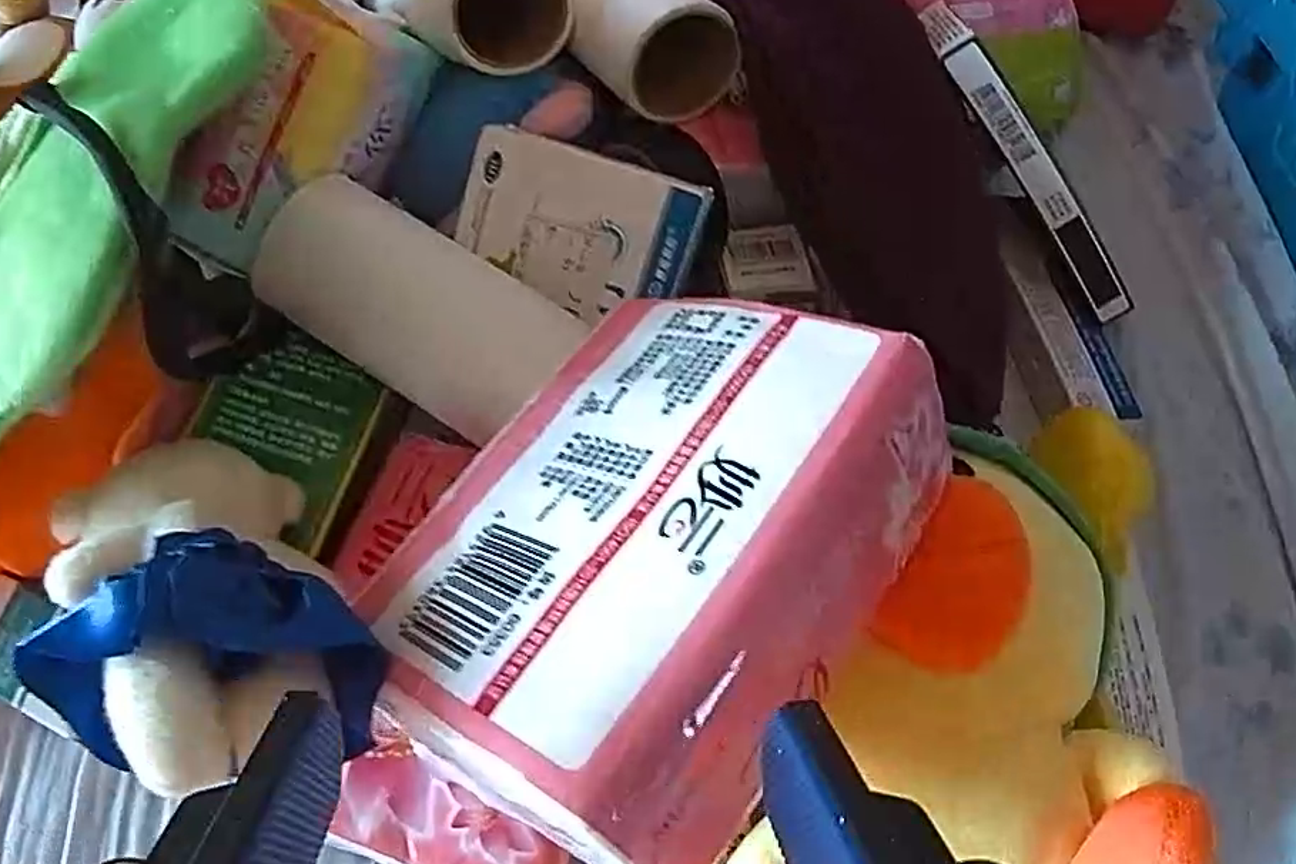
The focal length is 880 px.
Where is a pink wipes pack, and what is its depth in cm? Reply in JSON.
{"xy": [685, 531], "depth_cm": 14.8}
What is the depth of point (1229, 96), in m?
0.420
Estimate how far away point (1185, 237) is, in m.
0.382
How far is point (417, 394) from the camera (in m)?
0.239
